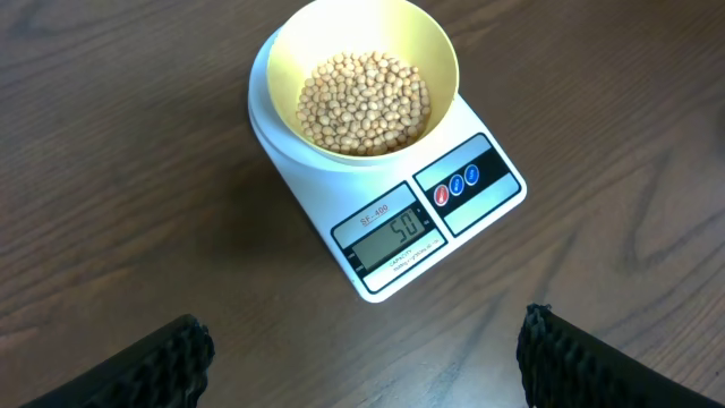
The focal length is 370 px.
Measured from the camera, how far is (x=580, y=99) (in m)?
0.324

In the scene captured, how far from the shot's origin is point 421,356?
26.2 centimetres

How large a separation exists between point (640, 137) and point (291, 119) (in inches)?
11.63

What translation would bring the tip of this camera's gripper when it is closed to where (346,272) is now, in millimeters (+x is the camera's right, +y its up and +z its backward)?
(-13, -14, -164)

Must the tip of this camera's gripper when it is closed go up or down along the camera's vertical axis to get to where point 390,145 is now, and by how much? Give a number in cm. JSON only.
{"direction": "up", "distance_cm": 7.4}

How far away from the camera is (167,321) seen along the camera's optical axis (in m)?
0.264

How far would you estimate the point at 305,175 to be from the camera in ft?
0.892

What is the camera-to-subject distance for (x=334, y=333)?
0.869ft

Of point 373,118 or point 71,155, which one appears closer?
point 373,118

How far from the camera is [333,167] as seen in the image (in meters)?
0.263

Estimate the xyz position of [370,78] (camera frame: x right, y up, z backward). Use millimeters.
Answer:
(4, 91, -266)

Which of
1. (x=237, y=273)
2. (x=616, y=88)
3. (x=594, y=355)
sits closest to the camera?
(x=594, y=355)

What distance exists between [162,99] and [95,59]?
0.076m

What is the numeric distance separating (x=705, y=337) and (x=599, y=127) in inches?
7.02

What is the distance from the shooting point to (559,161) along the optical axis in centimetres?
30.7

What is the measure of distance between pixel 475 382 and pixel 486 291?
0.064 meters

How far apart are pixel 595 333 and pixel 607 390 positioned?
0.248m

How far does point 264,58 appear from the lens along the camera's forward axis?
0.284 m

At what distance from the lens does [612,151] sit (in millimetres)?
311

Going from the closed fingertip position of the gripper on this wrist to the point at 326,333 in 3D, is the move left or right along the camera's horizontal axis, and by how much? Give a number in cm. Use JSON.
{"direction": "left", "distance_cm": 2.7}

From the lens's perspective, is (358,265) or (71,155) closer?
(358,265)

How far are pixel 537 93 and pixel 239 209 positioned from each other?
0.273 m

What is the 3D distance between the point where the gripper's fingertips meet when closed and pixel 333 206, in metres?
0.176

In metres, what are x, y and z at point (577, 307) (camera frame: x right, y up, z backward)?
(0.159, -0.077, -0.274)

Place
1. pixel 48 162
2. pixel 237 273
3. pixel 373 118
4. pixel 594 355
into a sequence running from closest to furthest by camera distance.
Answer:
pixel 594 355 < pixel 373 118 < pixel 237 273 < pixel 48 162

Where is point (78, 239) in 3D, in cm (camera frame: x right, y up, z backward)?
(-22.0, -2.7, -27.9)

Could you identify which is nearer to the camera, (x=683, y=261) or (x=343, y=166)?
(x=343, y=166)
